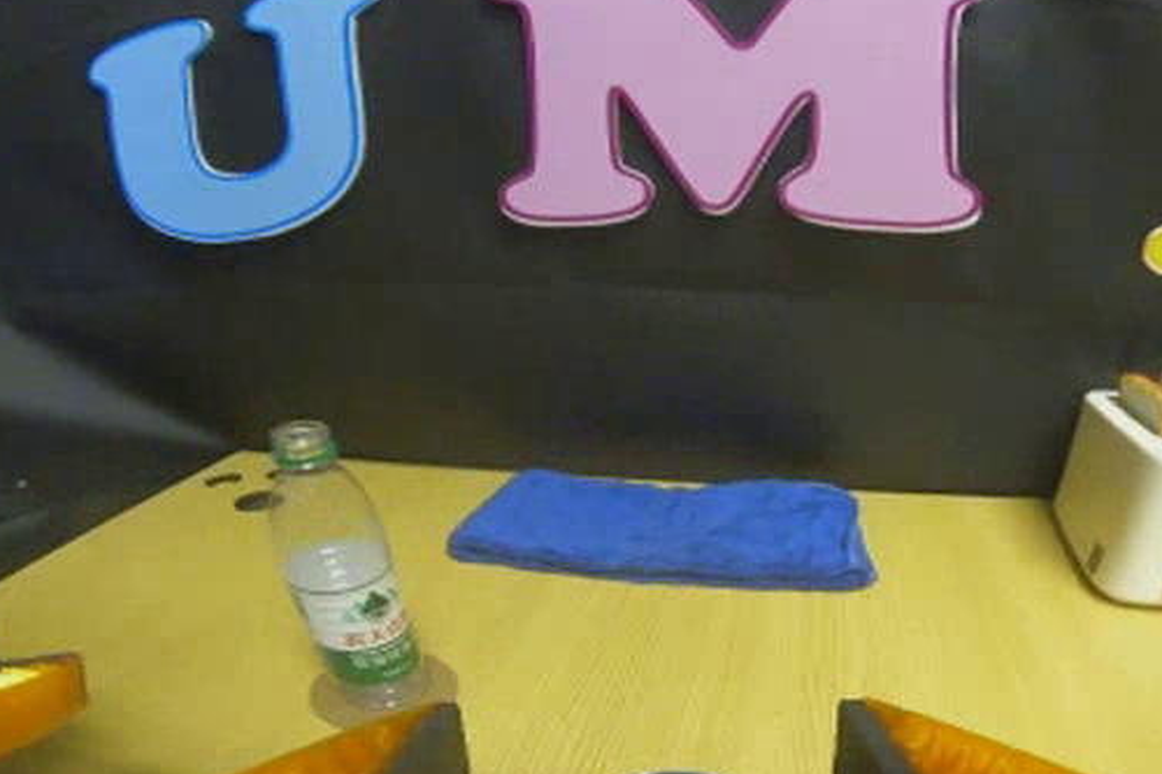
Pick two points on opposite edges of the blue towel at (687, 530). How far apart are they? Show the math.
True span ≈ 35.8 cm
Edge pixels: (466, 520), (861, 538)
Span in pixels = √((861 - 466)² + (538 - 520)²) = 395 px
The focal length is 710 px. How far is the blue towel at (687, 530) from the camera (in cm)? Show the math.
Depth = focal length · true span / span in pixels = 710 · 35.8 / 395 = 64.3 cm
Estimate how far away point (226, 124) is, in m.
0.46
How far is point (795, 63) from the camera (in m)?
0.41
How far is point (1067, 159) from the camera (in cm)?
42.0
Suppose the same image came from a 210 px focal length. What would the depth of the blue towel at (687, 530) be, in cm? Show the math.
Depth = focal length · true span / span in pixels = 210 · 35.8 / 395 = 19.0 cm
